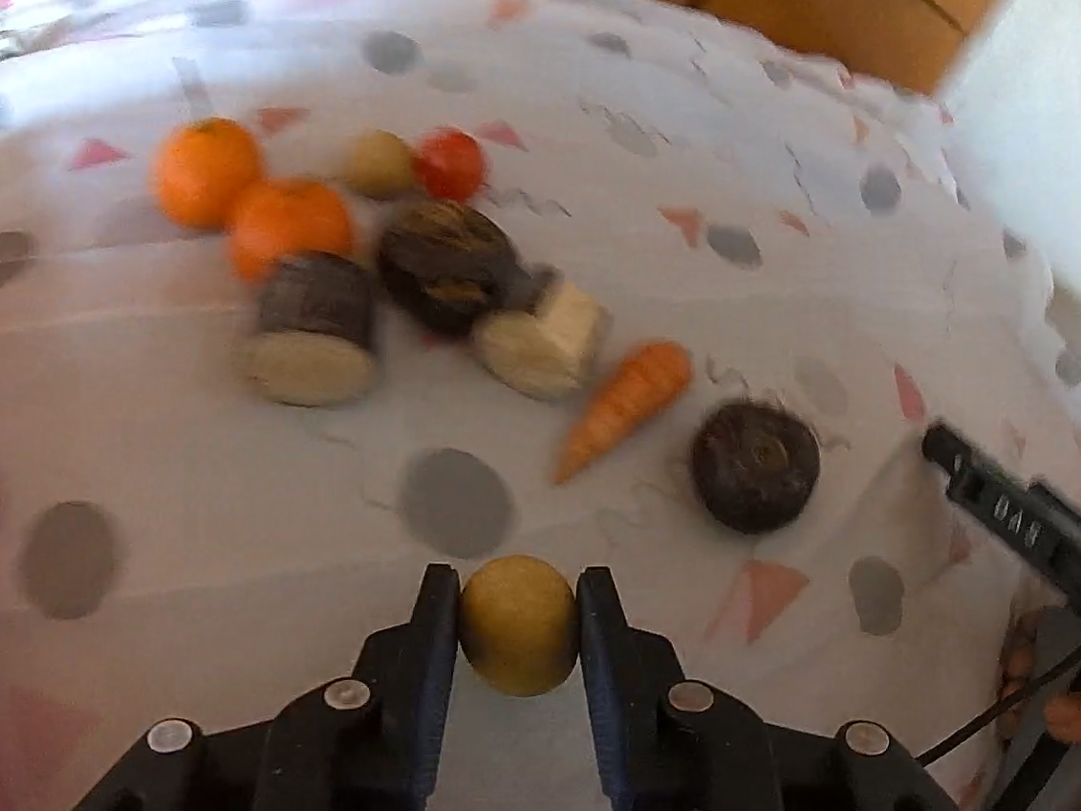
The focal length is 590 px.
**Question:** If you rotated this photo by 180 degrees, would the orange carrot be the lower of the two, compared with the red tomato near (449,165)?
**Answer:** No.

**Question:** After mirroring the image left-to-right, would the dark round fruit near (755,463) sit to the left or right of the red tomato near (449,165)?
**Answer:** Left.

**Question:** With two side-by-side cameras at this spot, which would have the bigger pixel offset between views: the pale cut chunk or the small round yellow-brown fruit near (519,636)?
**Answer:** The small round yellow-brown fruit.

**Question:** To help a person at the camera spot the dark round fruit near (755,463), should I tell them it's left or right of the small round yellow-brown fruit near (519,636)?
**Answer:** Right.

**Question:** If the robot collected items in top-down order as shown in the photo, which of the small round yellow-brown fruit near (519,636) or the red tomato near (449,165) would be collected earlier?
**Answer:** The red tomato.

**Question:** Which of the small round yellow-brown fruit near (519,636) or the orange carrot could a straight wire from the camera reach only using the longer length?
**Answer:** The orange carrot.

